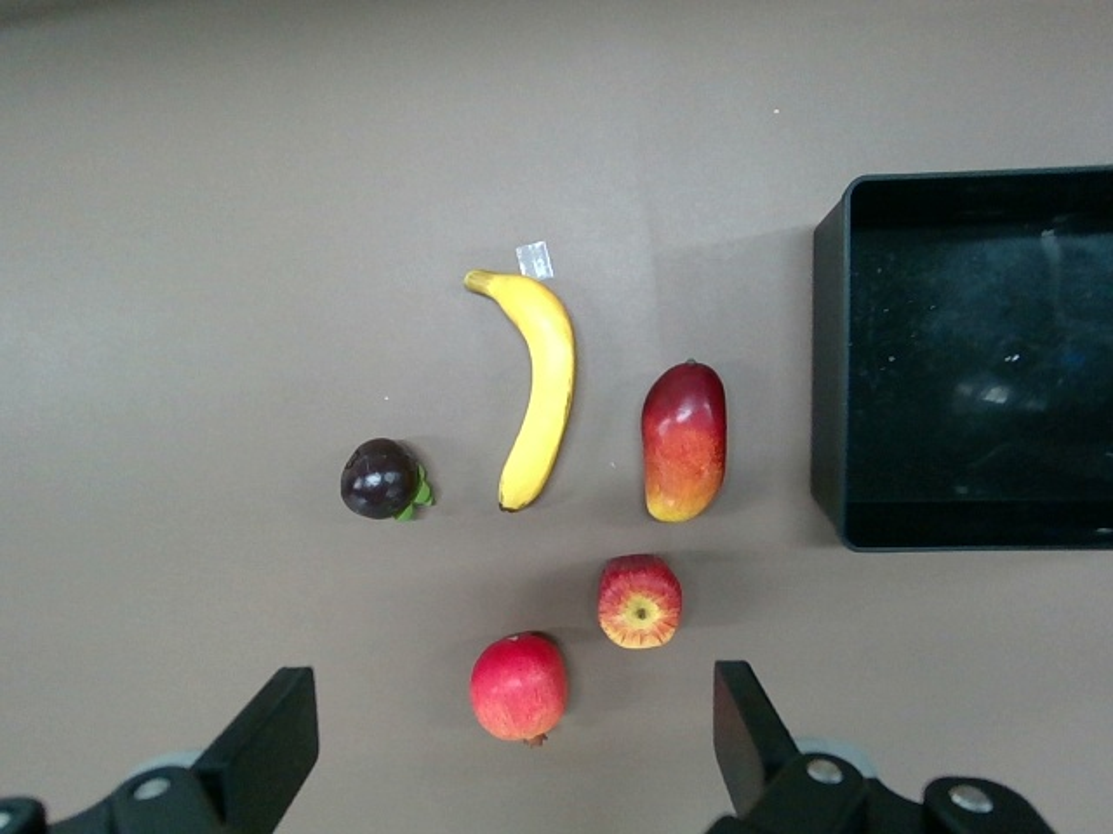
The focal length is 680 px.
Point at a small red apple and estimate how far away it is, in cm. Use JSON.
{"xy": [639, 586], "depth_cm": 49.4}
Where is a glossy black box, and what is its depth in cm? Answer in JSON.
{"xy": [964, 287], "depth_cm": 50.8}
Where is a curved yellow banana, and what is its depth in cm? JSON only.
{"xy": [527, 303], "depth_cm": 50.5}
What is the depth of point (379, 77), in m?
0.523
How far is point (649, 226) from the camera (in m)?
0.522
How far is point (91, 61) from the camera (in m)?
0.538
